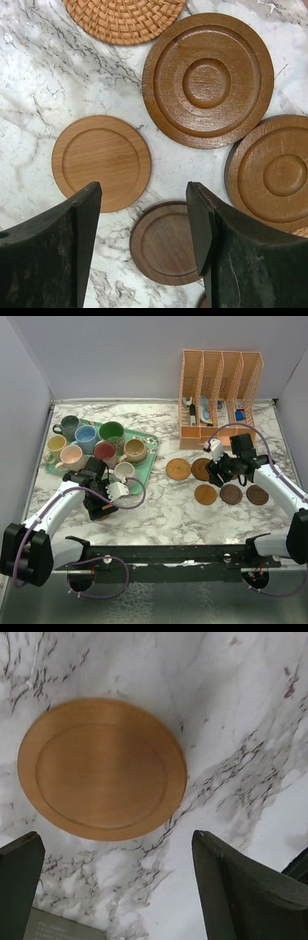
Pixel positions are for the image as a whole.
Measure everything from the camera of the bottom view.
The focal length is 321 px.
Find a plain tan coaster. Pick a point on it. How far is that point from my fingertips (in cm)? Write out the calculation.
Where the fingertips would meet: pixel (116, 838), depth ≈ 14.9 cm
Plain tan coaster: pixel (102, 769), depth ≈ 16.7 cm
Forward = object depth − fingertip depth = 16.7 − 14.9 = 1.8 cm
Right of the fingertips ≈ -0.9 cm
Down from the fingertips ≈ -3.4 cm
Distance = √(forward² + right² + down²) = √(1.8² + (-0.9)² + (-3.4)²) = 4.0 cm
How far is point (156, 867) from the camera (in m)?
0.222
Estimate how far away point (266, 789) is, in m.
0.178
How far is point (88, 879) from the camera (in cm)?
23.4
